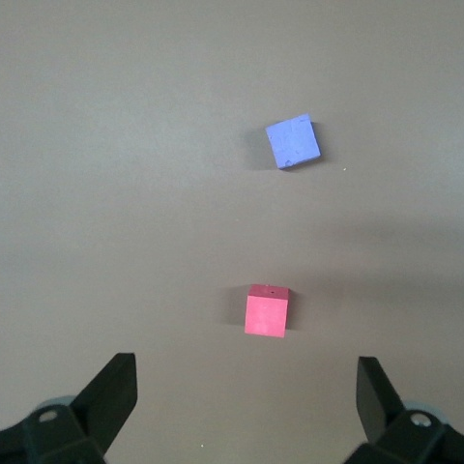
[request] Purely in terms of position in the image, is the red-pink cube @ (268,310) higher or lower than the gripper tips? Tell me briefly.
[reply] In the image, the red-pink cube @ (268,310) appears higher than the gripper tips.
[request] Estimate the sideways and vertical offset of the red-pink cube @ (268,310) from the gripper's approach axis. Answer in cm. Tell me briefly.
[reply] The gripper should go 0.6 centimeters right and 8.1 centimeters down.
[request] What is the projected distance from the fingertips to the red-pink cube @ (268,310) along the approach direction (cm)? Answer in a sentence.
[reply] For the fingertips to be even with the red-pink cube @ (268,310), the arm must advance 38.0 centimeters.
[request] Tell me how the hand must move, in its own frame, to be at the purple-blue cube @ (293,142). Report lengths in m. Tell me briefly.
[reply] Move 0.040 meters right, 0.159 meters up and 0.363 meters forward.
